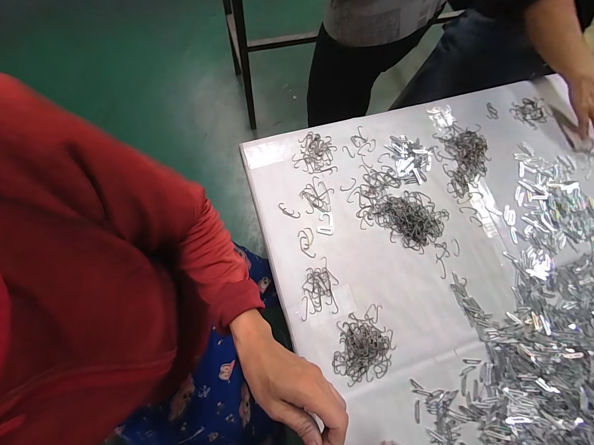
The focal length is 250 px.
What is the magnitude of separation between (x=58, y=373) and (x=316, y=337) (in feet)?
1.07

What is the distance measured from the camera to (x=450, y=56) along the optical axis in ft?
2.57

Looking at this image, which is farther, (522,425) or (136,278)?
(522,425)

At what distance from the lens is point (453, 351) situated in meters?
0.43

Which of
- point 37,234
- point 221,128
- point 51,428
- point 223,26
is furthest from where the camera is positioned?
point 223,26

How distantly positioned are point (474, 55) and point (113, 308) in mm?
1038

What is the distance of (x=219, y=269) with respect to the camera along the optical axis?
315 mm

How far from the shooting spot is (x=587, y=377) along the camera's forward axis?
16.17 inches

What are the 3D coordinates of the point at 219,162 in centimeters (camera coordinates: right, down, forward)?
(-40.9, -31.4, 131.4)

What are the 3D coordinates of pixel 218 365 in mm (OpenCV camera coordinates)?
(-151, 275, 482)

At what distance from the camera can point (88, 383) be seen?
0.712ft

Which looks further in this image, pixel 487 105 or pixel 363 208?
pixel 487 105

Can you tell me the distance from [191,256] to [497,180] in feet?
2.00

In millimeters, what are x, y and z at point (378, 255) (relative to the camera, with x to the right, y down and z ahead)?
(153, 63, 472)

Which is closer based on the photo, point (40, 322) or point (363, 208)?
point (40, 322)

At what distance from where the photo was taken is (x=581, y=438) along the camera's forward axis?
382mm

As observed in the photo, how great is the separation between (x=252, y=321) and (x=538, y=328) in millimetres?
505

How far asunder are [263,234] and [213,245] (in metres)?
0.15

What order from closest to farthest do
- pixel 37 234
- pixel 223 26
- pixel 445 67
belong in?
1. pixel 37 234
2. pixel 445 67
3. pixel 223 26

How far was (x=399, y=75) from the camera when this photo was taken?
5.788 ft

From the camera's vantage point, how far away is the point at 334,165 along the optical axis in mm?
509

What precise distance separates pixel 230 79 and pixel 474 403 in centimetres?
171.5

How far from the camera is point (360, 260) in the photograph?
0.47 meters
